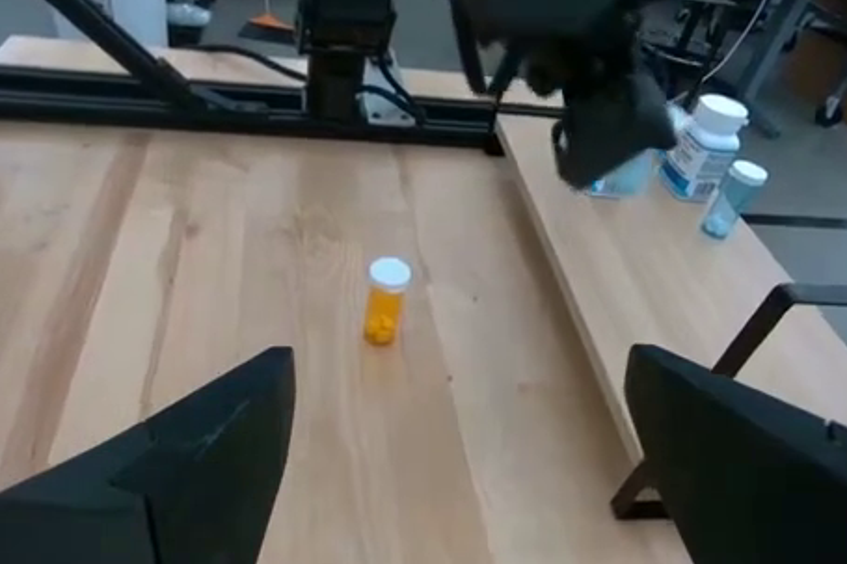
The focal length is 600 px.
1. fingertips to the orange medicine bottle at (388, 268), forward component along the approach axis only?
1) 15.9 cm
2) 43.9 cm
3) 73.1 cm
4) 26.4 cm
4)
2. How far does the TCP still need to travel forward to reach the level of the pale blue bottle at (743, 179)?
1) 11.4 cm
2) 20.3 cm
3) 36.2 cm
3)
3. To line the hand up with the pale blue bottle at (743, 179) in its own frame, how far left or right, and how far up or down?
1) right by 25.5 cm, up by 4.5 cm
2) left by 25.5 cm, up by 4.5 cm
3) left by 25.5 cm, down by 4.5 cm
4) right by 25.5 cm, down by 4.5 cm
4)
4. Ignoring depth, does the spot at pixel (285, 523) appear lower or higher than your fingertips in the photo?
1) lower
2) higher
1)
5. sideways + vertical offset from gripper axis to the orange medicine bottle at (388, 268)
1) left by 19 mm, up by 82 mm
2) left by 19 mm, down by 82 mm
2)
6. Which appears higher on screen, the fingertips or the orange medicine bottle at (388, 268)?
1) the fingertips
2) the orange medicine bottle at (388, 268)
2)
